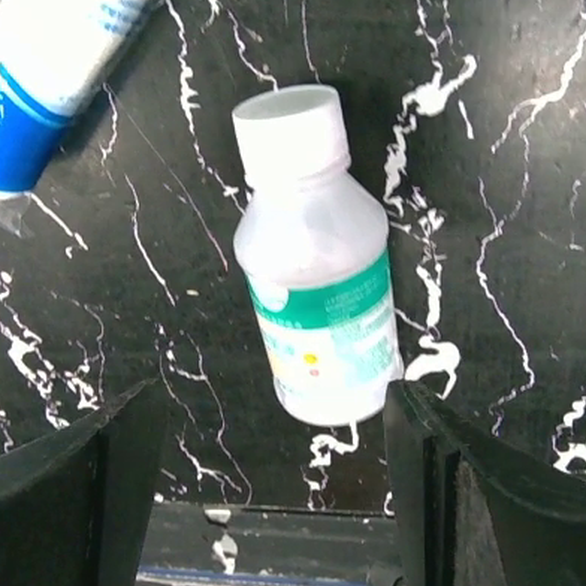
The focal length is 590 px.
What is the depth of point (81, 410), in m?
0.281
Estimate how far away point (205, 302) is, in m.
0.228
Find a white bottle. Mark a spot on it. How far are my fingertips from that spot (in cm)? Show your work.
Where the fingertips would meet: pixel (275, 390), depth ≈ 14.9 cm
White bottle: pixel (311, 232), depth ≈ 15.7 cm
Forward = object depth − fingertip depth = 15.7 − 14.9 = 0.8 cm
Right of the fingertips ≈ 0.9 cm
Down from the fingertips ≈ -4.1 cm
Straight-line distance = √(forward² + right² + down²) = √(0.8² + 0.9² + (-4.1)²) = 4.3 cm
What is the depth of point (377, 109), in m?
0.173
